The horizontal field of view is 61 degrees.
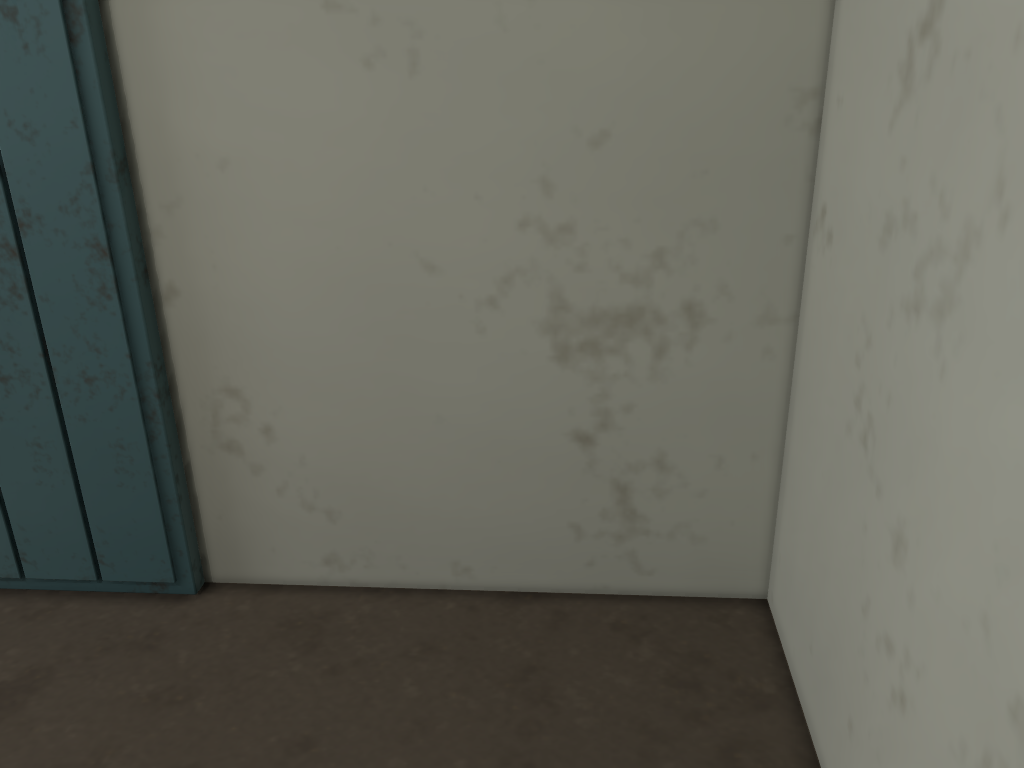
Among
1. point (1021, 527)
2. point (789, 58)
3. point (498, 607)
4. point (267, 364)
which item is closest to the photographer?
point (1021, 527)

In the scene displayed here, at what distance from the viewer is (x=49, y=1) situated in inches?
46.14

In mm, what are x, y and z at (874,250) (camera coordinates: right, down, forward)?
(408, -150, 982)

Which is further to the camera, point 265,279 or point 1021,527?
point 265,279

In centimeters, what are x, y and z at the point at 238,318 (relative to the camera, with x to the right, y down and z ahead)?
(-43.2, -10.4, 138.0)

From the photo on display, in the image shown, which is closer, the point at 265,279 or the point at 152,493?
the point at 265,279

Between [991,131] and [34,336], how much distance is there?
4.328ft

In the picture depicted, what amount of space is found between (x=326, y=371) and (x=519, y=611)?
520 mm

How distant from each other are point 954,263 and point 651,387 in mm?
636

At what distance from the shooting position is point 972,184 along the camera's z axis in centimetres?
73.8

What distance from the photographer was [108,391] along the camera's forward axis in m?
1.394

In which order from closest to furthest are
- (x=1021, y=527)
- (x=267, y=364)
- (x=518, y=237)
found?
(x=1021, y=527) < (x=518, y=237) < (x=267, y=364)

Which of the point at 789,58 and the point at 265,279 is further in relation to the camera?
the point at 265,279

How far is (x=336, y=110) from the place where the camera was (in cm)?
124.6

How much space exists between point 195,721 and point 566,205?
924 mm

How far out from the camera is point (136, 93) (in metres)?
1.257

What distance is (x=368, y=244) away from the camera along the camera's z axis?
131.8 centimetres

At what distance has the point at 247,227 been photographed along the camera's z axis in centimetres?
132.2

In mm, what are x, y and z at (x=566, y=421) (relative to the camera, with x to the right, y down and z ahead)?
(88, 60, 1407)

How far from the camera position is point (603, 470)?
143.6 cm

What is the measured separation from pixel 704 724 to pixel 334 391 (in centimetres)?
75.5

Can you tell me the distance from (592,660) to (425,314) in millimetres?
602

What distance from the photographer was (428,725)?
1.252 m
